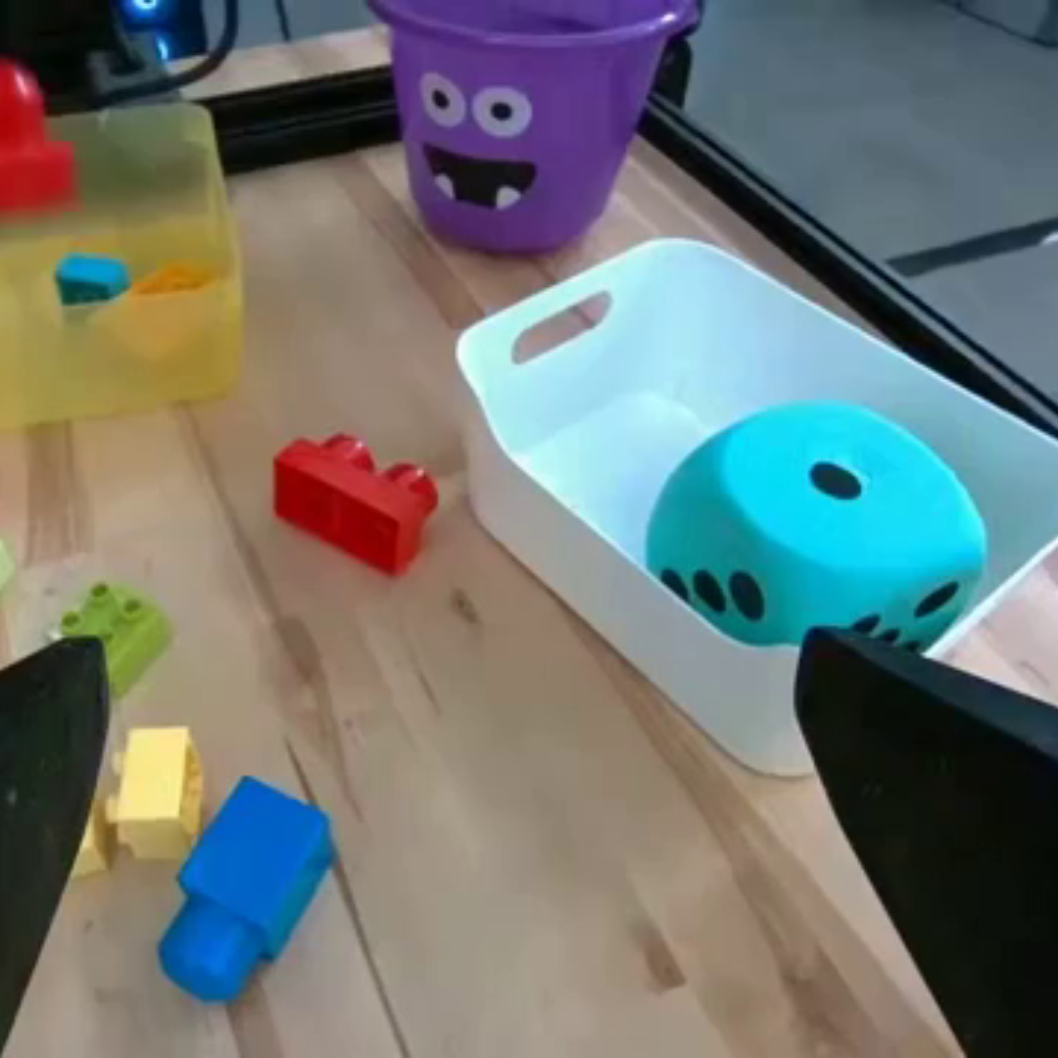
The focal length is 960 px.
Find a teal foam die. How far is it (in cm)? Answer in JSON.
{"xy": [824, 530], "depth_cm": 29.3}
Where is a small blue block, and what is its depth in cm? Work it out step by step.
Location: (89, 280)
Opposite edges: (57, 279), (130, 279)
Size in pixels = 130 - 57 = 73 px
Real size ~ 3.6 cm
Distance from the camera = focal length * real size / size in pixels = 960 * 3.6 / 73 = 47.3 cm
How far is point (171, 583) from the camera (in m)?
0.39
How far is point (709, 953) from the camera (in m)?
0.29
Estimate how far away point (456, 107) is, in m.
0.47
